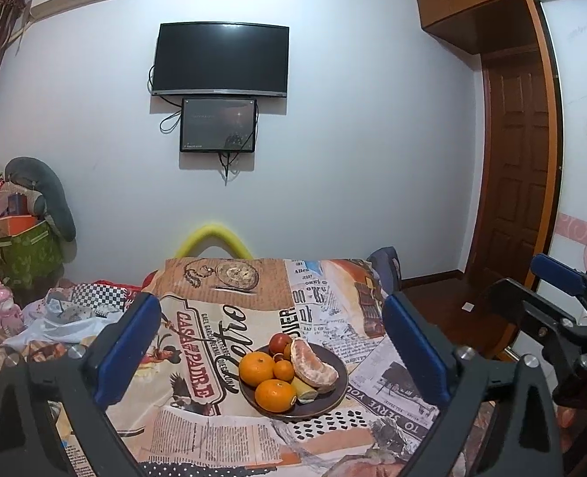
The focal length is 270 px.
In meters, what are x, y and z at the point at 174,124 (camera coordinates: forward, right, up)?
(1.244, -0.630, 0.605)

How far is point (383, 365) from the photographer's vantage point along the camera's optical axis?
0.491 metres

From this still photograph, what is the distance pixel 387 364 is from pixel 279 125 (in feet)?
4.242

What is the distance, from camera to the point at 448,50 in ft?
4.957

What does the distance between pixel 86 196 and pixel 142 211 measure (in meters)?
0.375

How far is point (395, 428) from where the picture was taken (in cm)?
34.1

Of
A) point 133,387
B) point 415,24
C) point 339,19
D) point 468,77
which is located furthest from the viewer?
point 468,77

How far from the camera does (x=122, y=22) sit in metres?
0.936

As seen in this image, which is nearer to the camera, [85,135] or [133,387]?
[133,387]

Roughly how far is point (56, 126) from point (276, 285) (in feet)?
5.094

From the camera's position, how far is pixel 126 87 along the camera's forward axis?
43.07 inches

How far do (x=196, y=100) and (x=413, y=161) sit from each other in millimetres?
1442

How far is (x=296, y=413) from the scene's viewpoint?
36.7 centimetres

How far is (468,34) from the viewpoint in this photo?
1228 mm

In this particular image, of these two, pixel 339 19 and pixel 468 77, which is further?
pixel 468 77

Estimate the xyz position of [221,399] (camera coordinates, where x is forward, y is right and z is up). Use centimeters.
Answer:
(38.2, -11.3, -27.1)

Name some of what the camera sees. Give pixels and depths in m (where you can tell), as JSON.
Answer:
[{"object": "TV", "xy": [221, 60], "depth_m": 1.140}, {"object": "pink rabbit toy", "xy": [4, 306]}, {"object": "green bag", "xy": [24, 251]}, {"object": "yellow foam arch", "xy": [213, 238], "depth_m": 1.470}, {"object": "small orange", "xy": [284, 370], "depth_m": 0.404}, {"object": "red fruit", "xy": [279, 342], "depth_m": 0.488}]

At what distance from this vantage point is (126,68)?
1055mm
